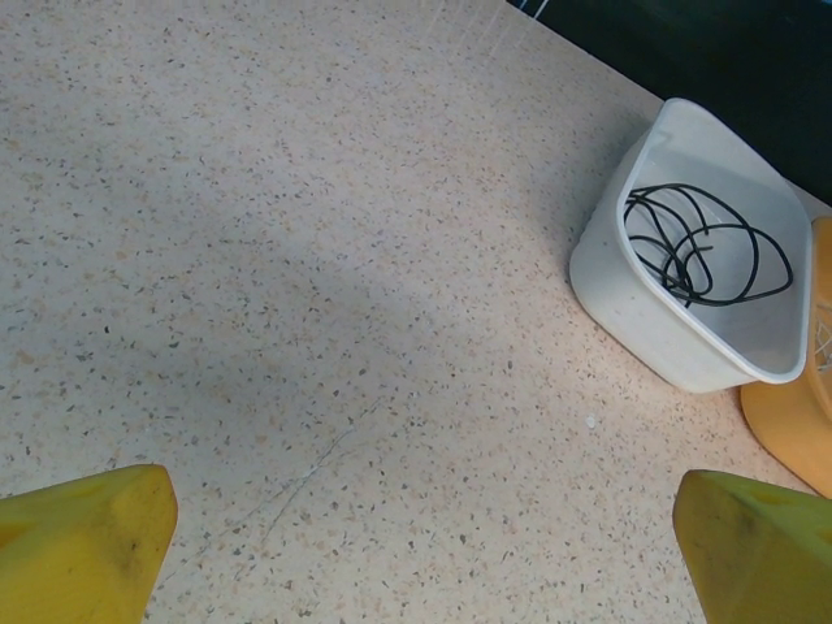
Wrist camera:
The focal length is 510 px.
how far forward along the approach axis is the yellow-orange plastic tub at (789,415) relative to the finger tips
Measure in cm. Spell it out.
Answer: twenty centimetres
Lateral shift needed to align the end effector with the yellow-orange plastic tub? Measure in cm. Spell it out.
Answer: right twenty-five centimetres
